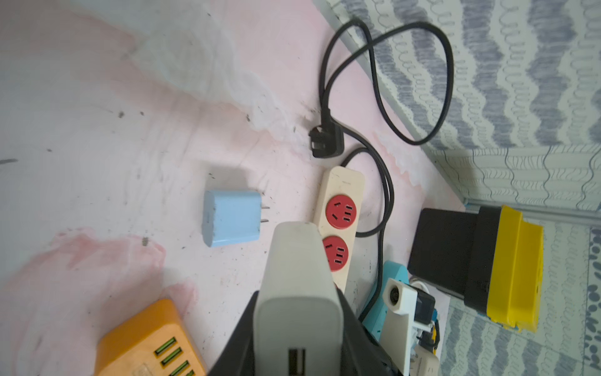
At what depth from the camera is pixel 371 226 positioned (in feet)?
1.12

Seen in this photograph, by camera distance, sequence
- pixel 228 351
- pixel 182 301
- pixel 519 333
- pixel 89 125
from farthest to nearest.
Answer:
pixel 519 333
pixel 182 301
pixel 89 125
pixel 228 351

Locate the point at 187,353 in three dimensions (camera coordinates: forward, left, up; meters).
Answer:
(0.147, 0.076, -0.112)

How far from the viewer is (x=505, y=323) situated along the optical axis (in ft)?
1.07

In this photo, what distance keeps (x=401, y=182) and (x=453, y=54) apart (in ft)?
0.66

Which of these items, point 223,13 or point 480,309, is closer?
point 223,13

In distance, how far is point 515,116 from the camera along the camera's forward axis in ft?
1.14

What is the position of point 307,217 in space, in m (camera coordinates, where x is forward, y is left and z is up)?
(0.250, -0.012, -0.038)

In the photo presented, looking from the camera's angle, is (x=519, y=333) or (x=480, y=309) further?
(x=519, y=333)

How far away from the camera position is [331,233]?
23.9 centimetres

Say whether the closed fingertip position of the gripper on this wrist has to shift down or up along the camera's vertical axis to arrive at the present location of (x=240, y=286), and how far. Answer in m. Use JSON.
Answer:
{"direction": "down", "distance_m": 0.042}

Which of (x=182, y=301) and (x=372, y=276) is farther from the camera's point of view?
(x=372, y=276)

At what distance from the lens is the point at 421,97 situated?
0.38 metres

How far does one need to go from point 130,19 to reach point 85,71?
0.144 feet

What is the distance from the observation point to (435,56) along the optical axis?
296 mm

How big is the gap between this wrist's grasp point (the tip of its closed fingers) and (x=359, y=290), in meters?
0.28

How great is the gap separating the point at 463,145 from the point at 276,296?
56.1 centimetres

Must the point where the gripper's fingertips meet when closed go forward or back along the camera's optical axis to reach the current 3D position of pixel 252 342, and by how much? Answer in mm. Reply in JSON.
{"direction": "back", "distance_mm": 25}

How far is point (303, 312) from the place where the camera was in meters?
0.06

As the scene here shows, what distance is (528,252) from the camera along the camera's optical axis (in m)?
0.33

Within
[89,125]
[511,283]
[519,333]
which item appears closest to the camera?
[89,125]

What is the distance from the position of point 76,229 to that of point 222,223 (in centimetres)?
8.6

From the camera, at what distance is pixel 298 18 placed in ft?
0.74

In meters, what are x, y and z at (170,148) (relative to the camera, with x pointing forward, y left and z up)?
(0.160, 0.096, 0.025)

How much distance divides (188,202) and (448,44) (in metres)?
0.32

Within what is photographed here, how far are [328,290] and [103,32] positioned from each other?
191mm

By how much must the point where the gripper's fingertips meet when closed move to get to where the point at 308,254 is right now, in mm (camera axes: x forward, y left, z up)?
(-12, -4, 24)
